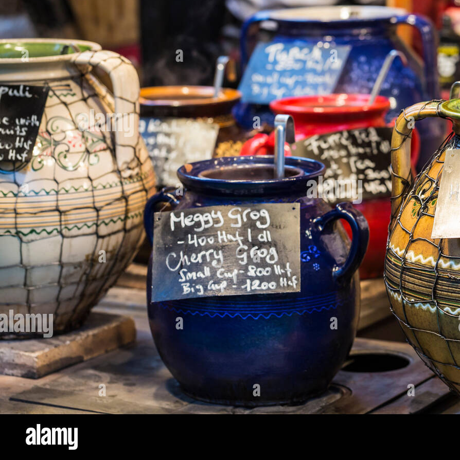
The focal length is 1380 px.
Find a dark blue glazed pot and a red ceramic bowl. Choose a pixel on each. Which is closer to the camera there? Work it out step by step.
Dark blue glazed pot: pixel (265, 321), depth ≈ 189.0 cm
Red ceramic bowl: pixel (334, 122), depth ≈ 235.7 cm
Compare the depths: 189.0 < 235.7
Closer to the camera: dark blue glazed pot
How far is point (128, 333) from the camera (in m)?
2.242
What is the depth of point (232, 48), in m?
3.615
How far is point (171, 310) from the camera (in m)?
1.917
